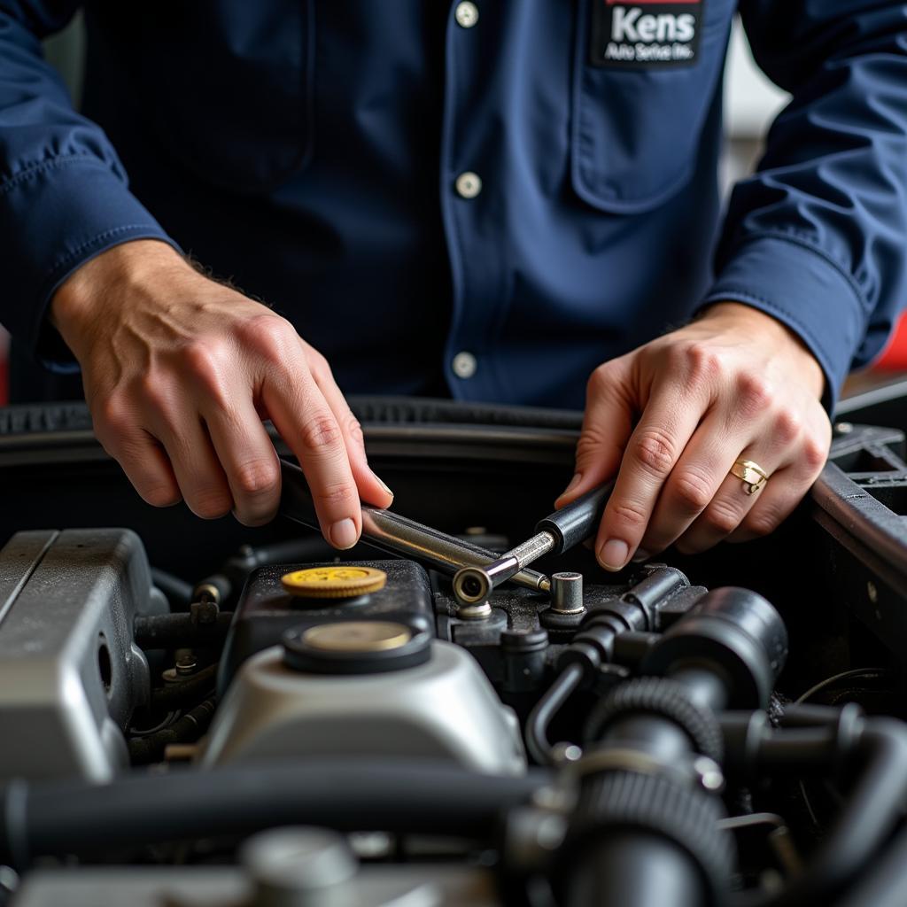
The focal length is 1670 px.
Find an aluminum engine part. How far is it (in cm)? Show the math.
Location: (368, 715)
Opposite edges: (218, 712), (515, 717)
Apparent size = √((515 − 218)² + (717 − 712)²) = 297 px
Real size ≈ 10.9 cm
Distance = focal length × real size ÷ apparent size = 1670 × 10.9 ÷ 297 = 61.3 cm
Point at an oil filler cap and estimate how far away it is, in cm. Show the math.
Location: (355, 647)
Opposite edges: (285, 649), (430, 644)
Apparent size = √((430 − 285)² + (649 − 644)²) = 145 px
Real size ≈ 5.5 cm
Distance = focal length × real size ÷ apparent size = 1670 × 5.5 ÷ 145 = 63.3 cm
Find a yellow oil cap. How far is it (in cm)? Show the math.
Location: (334, 581)
Opposite edges: (282, 584), (386, 579)
Apparent size = √((386 − 282)² + (584 − 579)²) = 104 px
Real size ≈ 4.5 cm
Distance = focal length × real size ÷ apparent size = 1670 × 4.5 ÷ 104 = 72.3 cm
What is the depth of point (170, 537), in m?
0.982
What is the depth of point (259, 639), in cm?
69.4
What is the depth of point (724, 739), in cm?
61.0
